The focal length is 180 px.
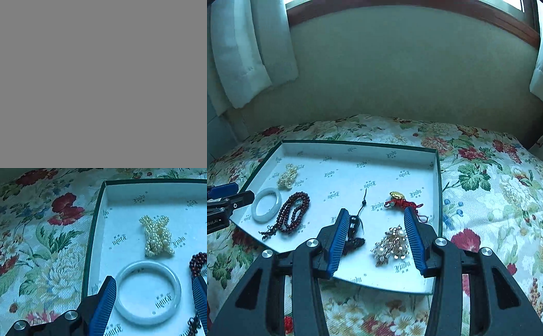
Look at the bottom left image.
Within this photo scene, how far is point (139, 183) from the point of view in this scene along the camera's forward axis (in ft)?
0.776

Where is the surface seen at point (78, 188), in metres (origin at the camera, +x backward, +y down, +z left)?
(-0.333, -0.118, 0.053)

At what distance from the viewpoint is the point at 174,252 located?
0.649 feet

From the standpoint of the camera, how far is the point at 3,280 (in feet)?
0.759

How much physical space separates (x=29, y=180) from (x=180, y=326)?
0.428 metres

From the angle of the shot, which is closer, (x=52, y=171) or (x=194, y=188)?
(x=194, y=188)

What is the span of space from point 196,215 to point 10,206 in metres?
0.360

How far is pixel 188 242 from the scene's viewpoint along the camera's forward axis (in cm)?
20.4

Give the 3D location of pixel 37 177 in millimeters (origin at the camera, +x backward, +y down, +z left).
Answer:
(-396, -172, 171)

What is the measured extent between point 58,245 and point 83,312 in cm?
16.6

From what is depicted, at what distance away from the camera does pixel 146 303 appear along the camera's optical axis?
0.177 metres

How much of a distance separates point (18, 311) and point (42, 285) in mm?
49

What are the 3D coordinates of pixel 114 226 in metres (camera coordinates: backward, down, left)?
(-0.239, -0.034, -0.014)

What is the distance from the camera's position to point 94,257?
19.9 cm

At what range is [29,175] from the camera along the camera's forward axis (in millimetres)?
410

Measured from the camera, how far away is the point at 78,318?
0.081m

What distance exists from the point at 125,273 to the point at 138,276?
1.5 centimetres

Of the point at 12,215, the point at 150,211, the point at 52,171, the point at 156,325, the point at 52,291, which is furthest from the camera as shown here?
the point at 52,171

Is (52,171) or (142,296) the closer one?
(142,296)

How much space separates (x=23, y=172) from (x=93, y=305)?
474mm

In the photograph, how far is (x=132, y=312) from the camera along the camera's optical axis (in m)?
0.175

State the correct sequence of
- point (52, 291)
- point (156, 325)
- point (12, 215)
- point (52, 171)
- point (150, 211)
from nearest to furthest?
point (156, 325) → point (52, 291) → point (150, 211) → point (12, 215) → point (52, 171)

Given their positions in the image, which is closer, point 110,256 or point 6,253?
point 110,256
